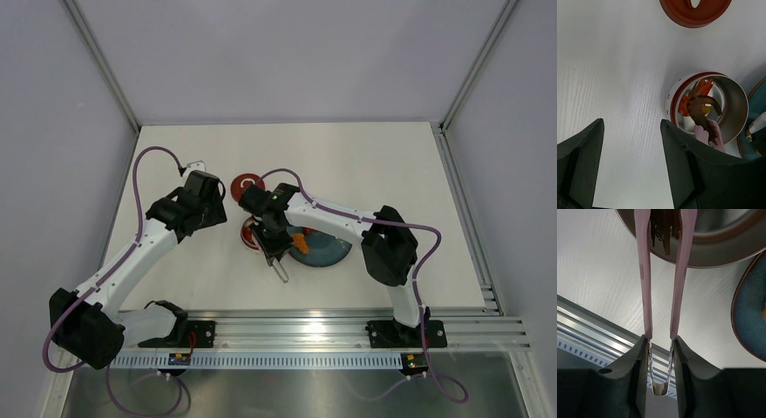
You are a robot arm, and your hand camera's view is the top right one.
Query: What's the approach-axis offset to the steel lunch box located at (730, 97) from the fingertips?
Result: Still 4 in.
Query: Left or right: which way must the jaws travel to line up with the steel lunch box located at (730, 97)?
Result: It's right for the steel lunch box located at (730, 97).
